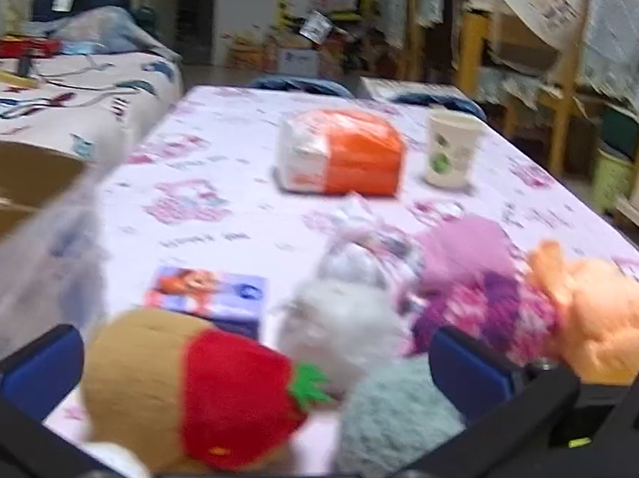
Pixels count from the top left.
1. After a left-right flip of the picture, where would the red strawberry at <206, 394> sit relative to the orange tissue pack: left or right?
Right
2. If this image had been mistakenly mirrored left-to-right, on which side of the white fluffy toy would the paper cup appear, left or right?
Left
3. After the wrist spins the camera half a turn around its viewing axis, where would the white fluffy toy be relative to the red strawberry at <206, 394>: left or right?
Left
4. Could the gripper sweep through the whole left half of the photo and hit the orange plush?
No
5. To list the paper cup after the orange tissue pack when naming things across the image from one edge to the other, which edge, left or right, do you begin at?
Left
6. If they were matching objects, which would take up more pixels in this wrist-camera shot, the paper cup or the white fluffy toy?
The white fluffy toy
